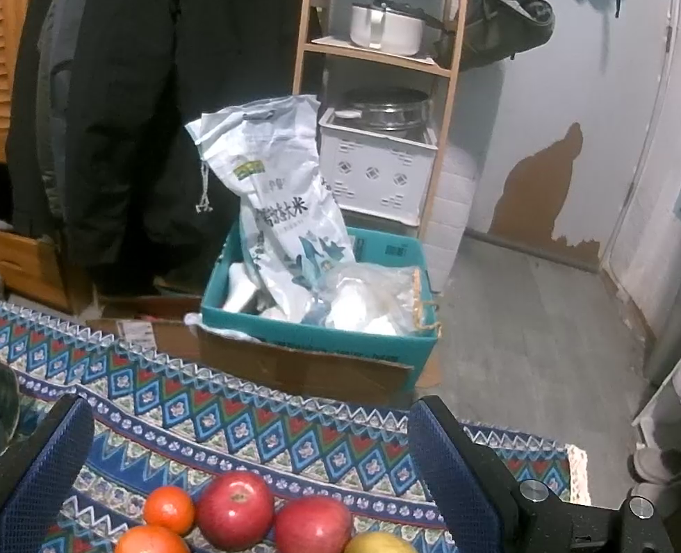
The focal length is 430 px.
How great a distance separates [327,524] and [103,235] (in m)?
0.598

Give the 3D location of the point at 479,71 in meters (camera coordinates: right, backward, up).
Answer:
(0.372, -0.960, 0.509)

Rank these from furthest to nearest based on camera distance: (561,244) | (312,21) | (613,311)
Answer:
(561,244) > (613,311) > (312,21)

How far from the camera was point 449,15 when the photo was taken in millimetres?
858

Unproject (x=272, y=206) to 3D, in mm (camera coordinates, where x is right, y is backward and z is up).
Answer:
(-101, -638, 106)

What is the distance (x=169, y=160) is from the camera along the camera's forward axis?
686mm

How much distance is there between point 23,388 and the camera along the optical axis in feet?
1.285

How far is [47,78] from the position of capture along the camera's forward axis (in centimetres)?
53.1

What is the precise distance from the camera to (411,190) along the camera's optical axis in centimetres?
79.8

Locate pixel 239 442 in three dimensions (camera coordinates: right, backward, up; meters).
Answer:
(-0.099, -0.407, -0.171)

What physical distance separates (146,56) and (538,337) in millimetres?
1287

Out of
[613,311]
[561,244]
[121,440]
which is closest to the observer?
[121,440]

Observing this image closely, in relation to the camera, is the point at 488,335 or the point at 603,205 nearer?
the point at 488,335

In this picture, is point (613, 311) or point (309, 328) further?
point (613, 311)

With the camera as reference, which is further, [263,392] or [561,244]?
[561,244]

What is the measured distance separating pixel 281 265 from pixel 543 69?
4.252 feet

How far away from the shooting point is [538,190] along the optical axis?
1571 millimetres

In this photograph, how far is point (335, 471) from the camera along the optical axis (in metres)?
0.406

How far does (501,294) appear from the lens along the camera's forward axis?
4.664 feet

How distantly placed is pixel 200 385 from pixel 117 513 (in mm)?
169

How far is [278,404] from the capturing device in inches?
17.09

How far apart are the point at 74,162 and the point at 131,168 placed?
10.2 cm

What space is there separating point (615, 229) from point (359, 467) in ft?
5.630
